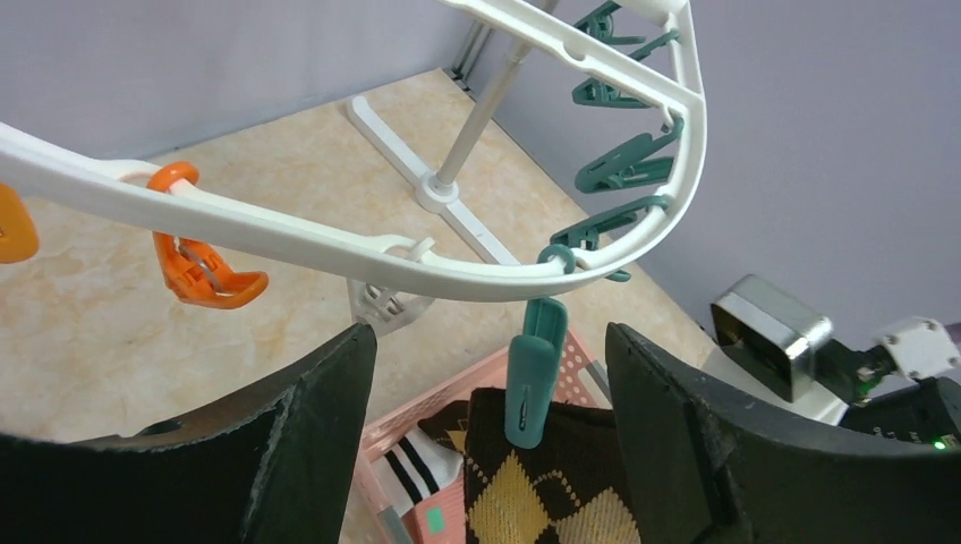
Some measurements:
(1) Which lateral side of the teal plastic clip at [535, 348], as seen in the photo, are the fingertips on?
(A) right (B) left
Solution: (B)
(2) Which side of the gripper jaws is the pink basket at [405, 414] on in the image, right or left?
(A) left (B) right
Solution: (A)
(3) Would the fingertips overshoot the level of the pink basket at [405, 414] were the gripper moved 23 centimetres forward along its axis?
(A) Yes (B) No
Solution: (A)
(4) Okay, so there's the pink basket at [405, 414]. Is the teal plastic clip farther from the camera than that, or closer?
(A) closer (B) farther
Solution: (A)
